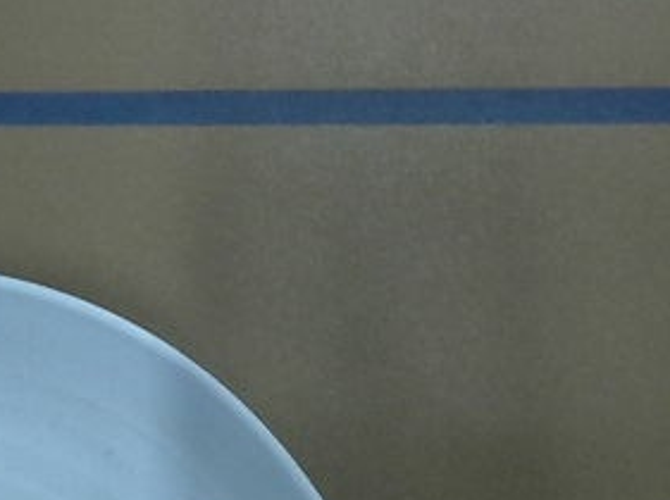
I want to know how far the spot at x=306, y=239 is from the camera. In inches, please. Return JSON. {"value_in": 10.6}
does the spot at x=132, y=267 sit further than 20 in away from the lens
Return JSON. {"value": false}
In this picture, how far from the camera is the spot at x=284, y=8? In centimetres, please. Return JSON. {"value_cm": 29.5}
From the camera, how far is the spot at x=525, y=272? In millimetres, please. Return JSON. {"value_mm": 265}
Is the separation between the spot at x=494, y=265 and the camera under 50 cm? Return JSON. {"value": true}
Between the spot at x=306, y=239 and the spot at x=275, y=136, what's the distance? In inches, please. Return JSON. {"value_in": 1.2}
